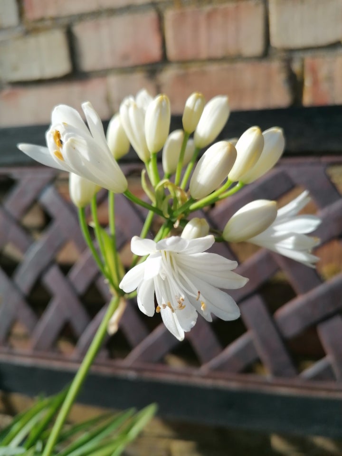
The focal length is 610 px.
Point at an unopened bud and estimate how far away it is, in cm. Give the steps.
Position in the image: (135, 127)
Edges: (126, 97), (145, 162)
Apparent size = √((145 - 126)² + (162 - 97)²) = 68 px
Real size ≈ 3.1 cm
Distance = focal length × real size / apparent size = 610 × 3.1 / 68 = 27.8 cm
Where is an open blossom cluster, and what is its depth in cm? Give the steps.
Position in the image: (177, 196)
Edges: (56, 106), (313, 265)
Apparent size = √((313 - 56)² + (265 - 106)²) = 302 px
Real size ≈ 12.8 cm
Distance = focal length × real size / apparent size = 610 × 12.8 / 302 = 25.9 cm
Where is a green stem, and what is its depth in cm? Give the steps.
Position in the image: (113, 232)
Edges: (110, 191), (118, 282)
Apparent size = √((118 - 110)² + (282 - 191)²) = 91 px
Real size ≈ 4.3 cm
Distance = focal length × real size / apparent size = 610 × 4.3 / 91 = 28.8 cm
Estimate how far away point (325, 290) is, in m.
0.382
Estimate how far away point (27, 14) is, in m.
0.427
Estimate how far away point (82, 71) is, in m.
0.426
